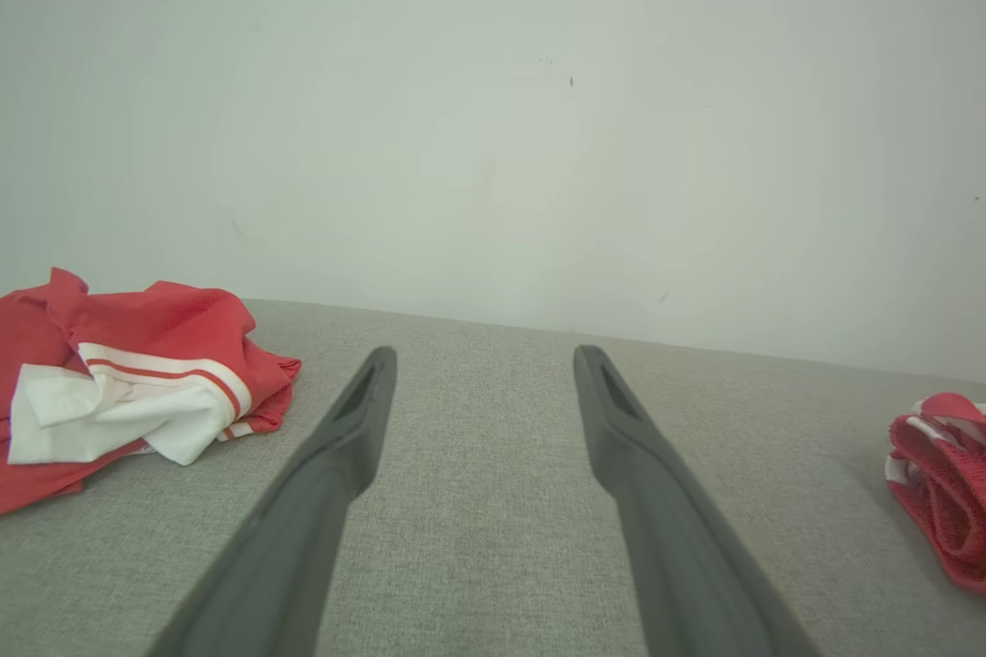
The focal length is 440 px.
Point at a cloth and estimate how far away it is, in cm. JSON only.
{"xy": [111, 370], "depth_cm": 23.4}
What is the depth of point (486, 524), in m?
0.233
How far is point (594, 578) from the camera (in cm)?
21.3
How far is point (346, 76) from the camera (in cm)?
50.4
